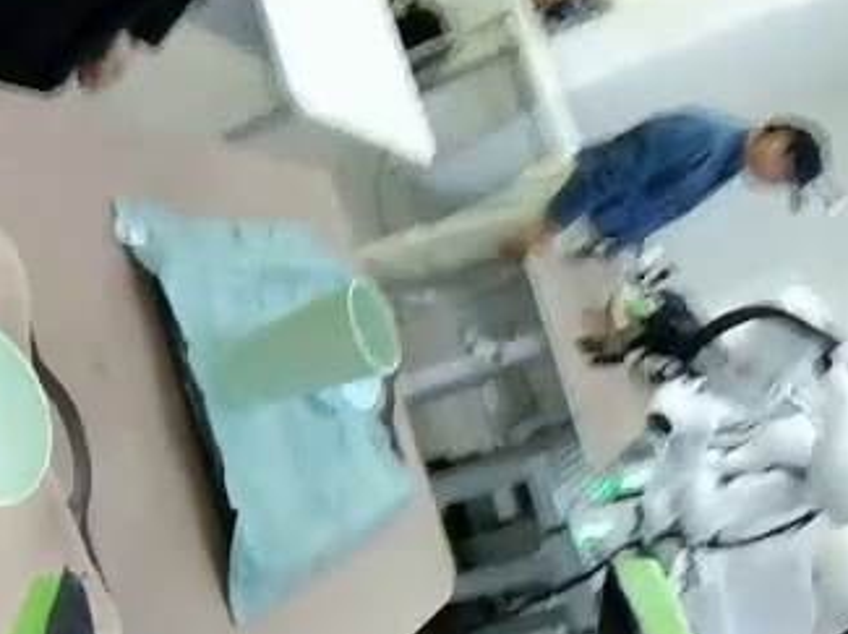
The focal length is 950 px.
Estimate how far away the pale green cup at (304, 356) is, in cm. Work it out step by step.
True size: about 7.1 cm
Edges: (287, 315), (319, 389)
Size in pixels = sqrt((319 - 287)^2 + (389 - 315)^2) = 81 px
Distance from the camera = focal length * true size / size in pixels = 950 * 7.1 / 81 = 83.3 cm
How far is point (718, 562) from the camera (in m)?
2.469
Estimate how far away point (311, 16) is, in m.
1.444
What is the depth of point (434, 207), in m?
4.542
